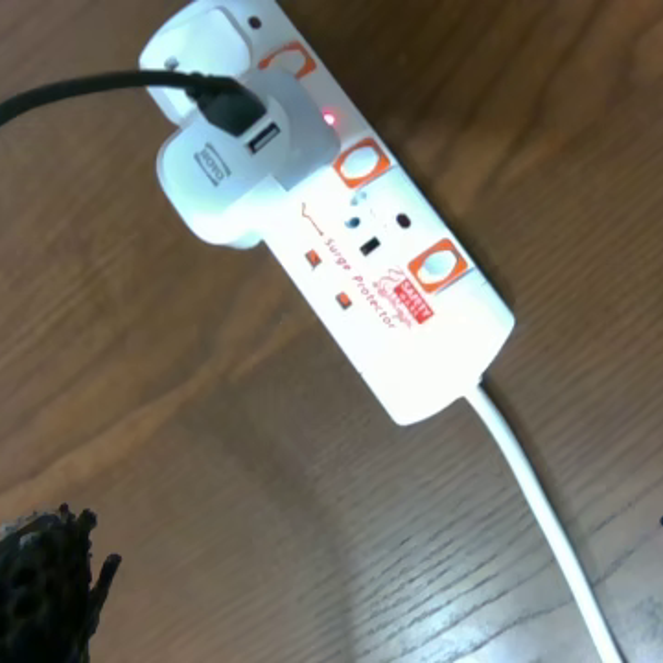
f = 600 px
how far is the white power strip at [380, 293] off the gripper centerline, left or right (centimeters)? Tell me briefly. Around 0.5 centimetres right.
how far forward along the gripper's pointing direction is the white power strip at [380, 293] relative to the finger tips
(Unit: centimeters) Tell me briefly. Something like 16.0 centimetres.
